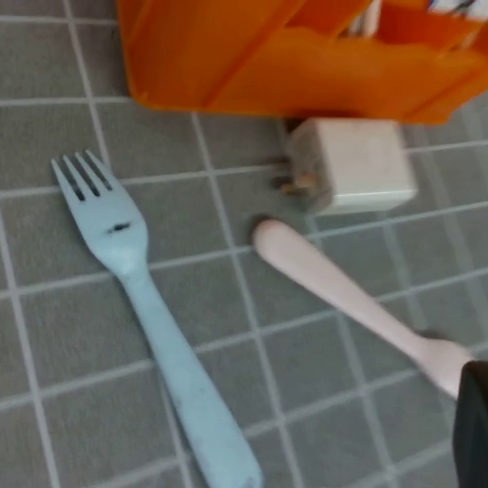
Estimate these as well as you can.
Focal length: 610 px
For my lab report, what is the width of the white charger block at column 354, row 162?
6.4 cm.
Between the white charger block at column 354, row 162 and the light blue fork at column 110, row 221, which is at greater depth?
The white charger block.
